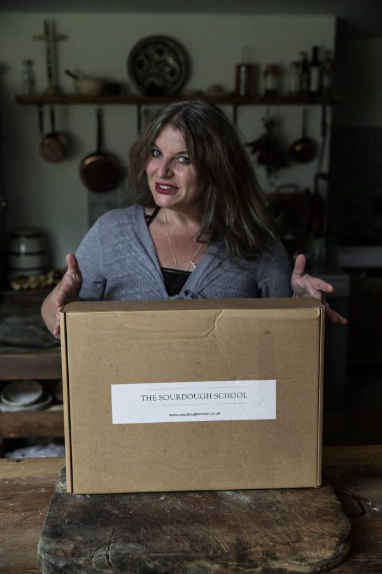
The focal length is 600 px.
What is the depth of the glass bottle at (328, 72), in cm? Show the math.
Endpoints: (328, 49), (327, 94)
Actual span ≈ 27.6 cm
Apparent span = √((328 - 327)² + (94 - 49)²) = 45 px
Distance from the camera = focal length × actual span / apparent span = 600 × 27.6 / 45 = 368.0 cm
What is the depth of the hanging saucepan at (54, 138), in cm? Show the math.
Endpoints: (53, 106), (49, 163)
Actual span ≈ 34.4 cm
Apparent span = √((53 - 49)² + (163 - 106)²) = 57 px
Distance from the camera = focal length × actual span / apparent span = 600 × 34.4 / 57 = 362.1 cm
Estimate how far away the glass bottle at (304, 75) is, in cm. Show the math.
Endpoints: (304, 51), (303, 94)
Actual span ≈ 26.1 cm
Apparent span = √((304 - 303)² + (94 - 51)²) = 43 px
Distance from the camera = focal length × actual span / apparent span = 600 × 26.1 / 43 = 364.2 cm
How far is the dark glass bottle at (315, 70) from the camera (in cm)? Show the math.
Endpoints: (315, 45), (315, 94)
Actual span ≈ 30.1 cm
Apparent span = 94 - 45 = 49 px
Distance from the camera = focal length × actual span / apparent span = 600 × 30.1 / 49 = 368.6 cm
